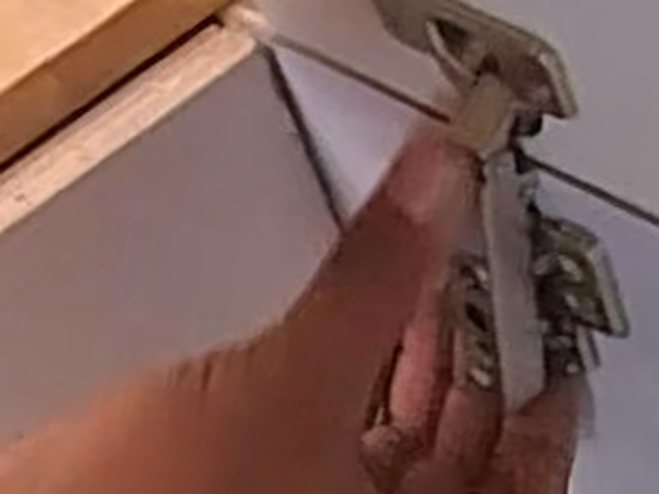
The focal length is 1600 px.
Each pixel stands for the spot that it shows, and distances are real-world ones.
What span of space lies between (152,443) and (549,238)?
0.343 ft

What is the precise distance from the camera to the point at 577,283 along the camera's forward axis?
378 millimetres

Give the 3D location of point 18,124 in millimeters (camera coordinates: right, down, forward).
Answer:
(-86, -34, 438)

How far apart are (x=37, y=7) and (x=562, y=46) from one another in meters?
0.20

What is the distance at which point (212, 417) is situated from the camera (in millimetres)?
346

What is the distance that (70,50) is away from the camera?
44.1 cm

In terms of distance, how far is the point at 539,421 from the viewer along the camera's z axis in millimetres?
400

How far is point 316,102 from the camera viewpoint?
0.45m

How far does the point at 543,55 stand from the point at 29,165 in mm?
164

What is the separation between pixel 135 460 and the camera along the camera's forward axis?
33.6 cm

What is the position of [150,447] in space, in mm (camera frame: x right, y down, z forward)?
(-38, 43, 339)

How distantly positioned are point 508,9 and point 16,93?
6.53 inches

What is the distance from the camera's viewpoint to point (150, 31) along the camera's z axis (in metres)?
0.45

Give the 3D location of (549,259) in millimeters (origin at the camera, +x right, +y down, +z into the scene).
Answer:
(51, 3, 379)

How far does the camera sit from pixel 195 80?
1.458ft

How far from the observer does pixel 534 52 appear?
1.066 ft
